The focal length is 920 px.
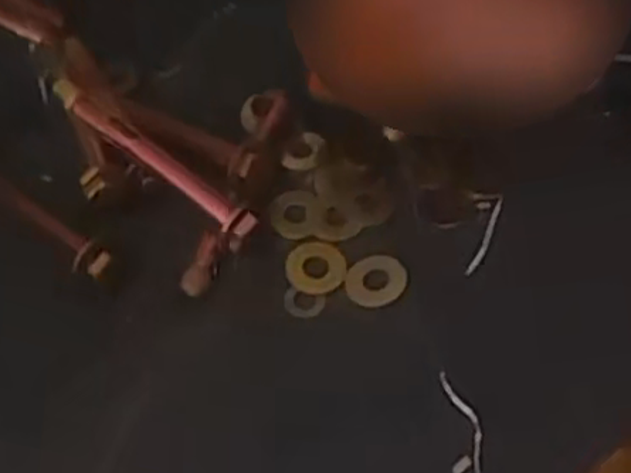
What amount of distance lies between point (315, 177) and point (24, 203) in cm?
12.4

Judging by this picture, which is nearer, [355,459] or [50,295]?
[355,459]

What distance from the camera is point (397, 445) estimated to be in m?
0.317

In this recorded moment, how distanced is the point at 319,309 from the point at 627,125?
0.145m

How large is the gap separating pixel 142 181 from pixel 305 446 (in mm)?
130

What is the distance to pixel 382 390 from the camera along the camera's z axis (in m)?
0.332

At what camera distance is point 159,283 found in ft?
1.177

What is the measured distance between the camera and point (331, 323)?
0.351m

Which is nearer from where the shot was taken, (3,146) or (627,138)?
(627,138)

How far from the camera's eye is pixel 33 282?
35.9cm

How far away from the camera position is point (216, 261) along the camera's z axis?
0.365 metres

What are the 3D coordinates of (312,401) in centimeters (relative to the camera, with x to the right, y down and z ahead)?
(-0.1, 6.1, 33.6)

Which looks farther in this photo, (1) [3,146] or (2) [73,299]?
(1) [3,146]

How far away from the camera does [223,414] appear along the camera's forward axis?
34.0cm

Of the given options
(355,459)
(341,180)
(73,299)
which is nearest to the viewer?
(355,459)

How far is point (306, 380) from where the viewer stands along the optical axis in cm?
33.9

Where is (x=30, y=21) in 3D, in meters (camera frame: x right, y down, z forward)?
(-0.143, -0.107, 0.464)

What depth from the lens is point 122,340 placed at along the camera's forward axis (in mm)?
354

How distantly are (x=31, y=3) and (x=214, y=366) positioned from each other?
0.236m

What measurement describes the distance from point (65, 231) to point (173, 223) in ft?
0.149

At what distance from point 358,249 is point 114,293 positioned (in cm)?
9.8

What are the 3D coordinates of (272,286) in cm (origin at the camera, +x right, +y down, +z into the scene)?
(-1.7, 2.0, 36.3)

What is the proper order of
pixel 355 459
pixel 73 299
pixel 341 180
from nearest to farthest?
1. pixel 355 459
2. pixel 73 299
3. pixel 341 180
